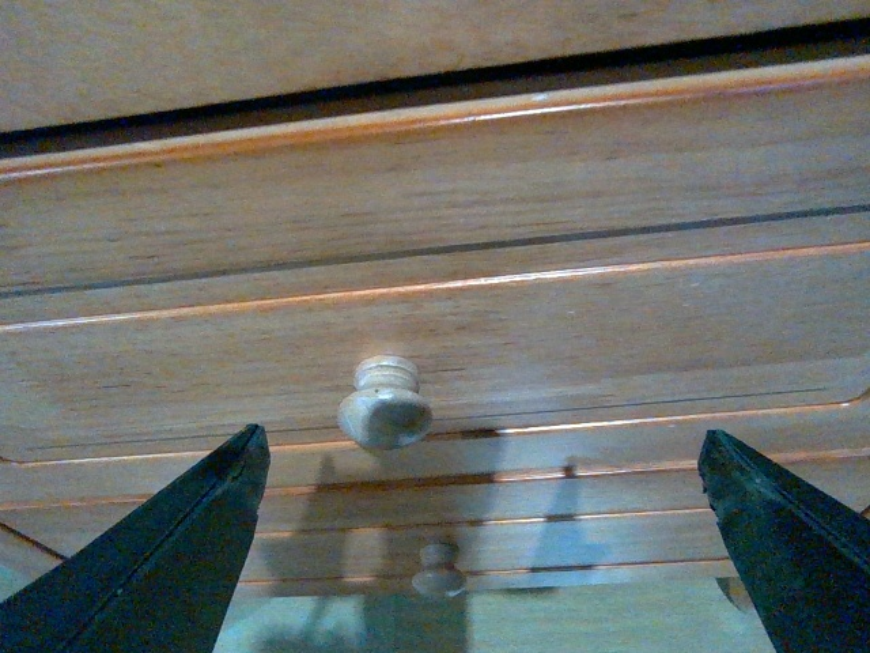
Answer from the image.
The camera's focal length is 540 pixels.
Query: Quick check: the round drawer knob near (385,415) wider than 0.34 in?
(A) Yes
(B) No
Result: (A)
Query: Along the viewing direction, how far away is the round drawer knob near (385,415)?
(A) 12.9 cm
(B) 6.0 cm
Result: (A)
